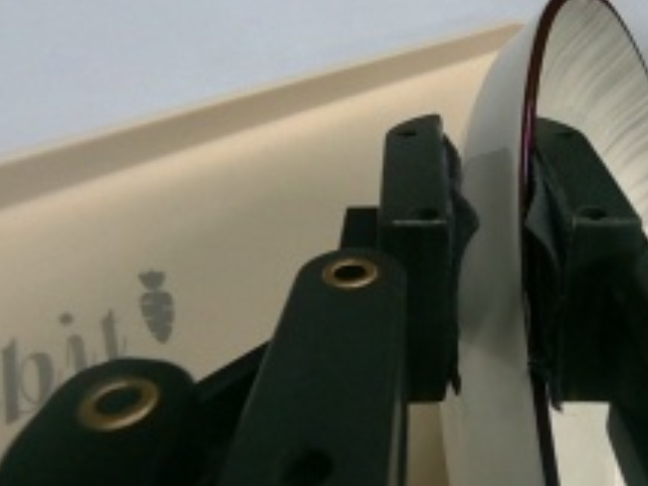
Of the pair point (106, 134) and point (459, 55), the one farther out is point (459, 55).
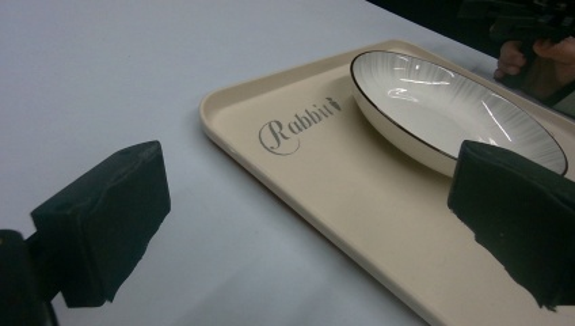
Of the pair point (240, 213) and point (505, 158), the one farther out is point (240, 213).
